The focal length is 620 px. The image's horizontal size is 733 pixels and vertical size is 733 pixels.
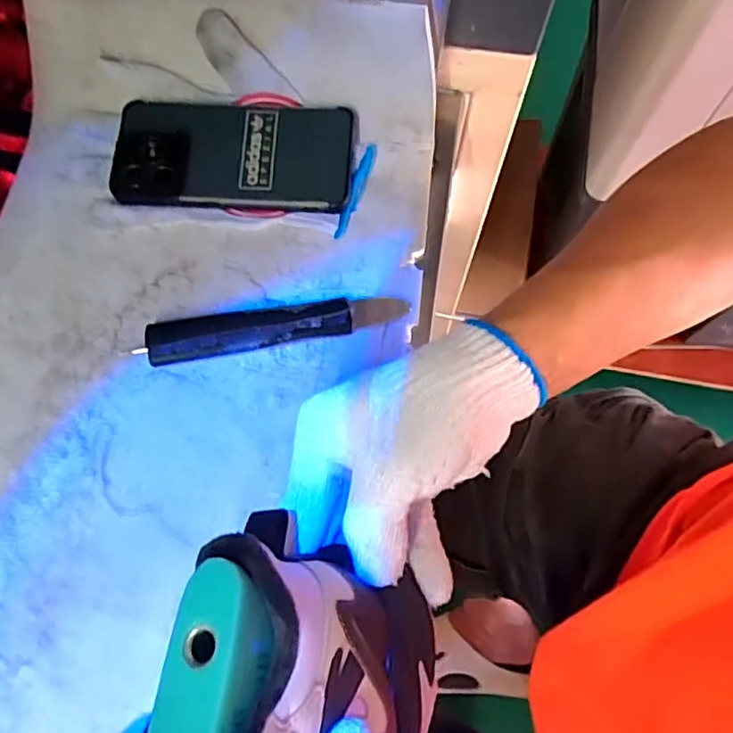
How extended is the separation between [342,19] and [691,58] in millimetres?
335

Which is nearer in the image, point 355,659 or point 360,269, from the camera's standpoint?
point 355,659

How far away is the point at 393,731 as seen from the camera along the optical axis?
0.271 m

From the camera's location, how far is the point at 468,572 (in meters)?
0.624

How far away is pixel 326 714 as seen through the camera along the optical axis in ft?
0.821

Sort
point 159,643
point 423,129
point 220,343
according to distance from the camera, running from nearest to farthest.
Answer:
point 159,643 < point 220,343 < point 423,129

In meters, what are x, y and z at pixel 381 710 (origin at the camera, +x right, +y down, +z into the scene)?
(0.006, 0.149, 0.271)

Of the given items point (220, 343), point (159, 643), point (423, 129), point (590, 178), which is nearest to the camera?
point (159, 643)

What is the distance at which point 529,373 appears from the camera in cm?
30.9

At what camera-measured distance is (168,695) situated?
0.754ft

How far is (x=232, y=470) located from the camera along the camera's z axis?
15.01 inches

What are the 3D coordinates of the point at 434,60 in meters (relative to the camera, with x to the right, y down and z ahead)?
(0.045, -0.202, 0.413)

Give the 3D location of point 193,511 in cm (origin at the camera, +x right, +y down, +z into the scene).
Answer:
(-10.3, 8.6, 37.3)

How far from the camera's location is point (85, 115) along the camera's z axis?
17.89 inches

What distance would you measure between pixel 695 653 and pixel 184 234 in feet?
1.321

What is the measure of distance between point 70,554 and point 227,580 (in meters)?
0.169

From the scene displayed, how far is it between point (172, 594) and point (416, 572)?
0.464 feet

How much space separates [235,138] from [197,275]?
9.9cm

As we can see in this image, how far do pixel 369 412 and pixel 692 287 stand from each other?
18.7cm

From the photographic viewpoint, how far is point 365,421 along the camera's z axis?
0.295m

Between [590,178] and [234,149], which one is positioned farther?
[590,178]

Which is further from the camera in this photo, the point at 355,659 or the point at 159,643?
the point at 159,643

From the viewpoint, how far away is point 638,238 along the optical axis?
0.327 m
